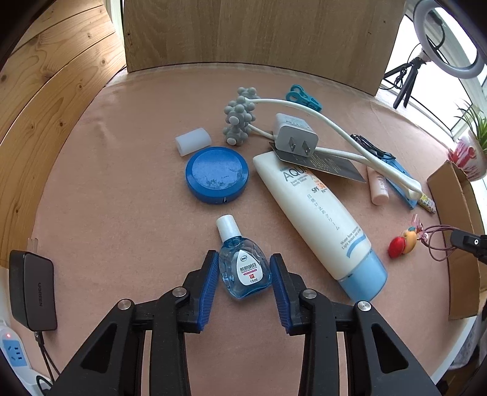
Which of the blue round compact at [217, 174] and the small blue eye-drop bottle at [243, 268] is at the greater distance from the camera? blue round compact
Which of the teal clip at [303, 97] and the grey knobbed massager at [239, 117] is at the greater distance from the camera? teal clip
Which of the white sunscreen tube at [320, 219] and the white charger plug at [295, 134] is at the greater distance from the camera? white charger plug
Any idea how far the teal clip at [303, 97] is from the white sunscreen tube at [320, 219]? I need it in millimetres. A rough figure will do. Leave out the unit. 176
I'm wondering how far the blue round compact at [217, 174] is from the small blue eye-drop bottle at [243, 268]. I need it in millimetres. A rough figure will do. Leave out the unit. 72
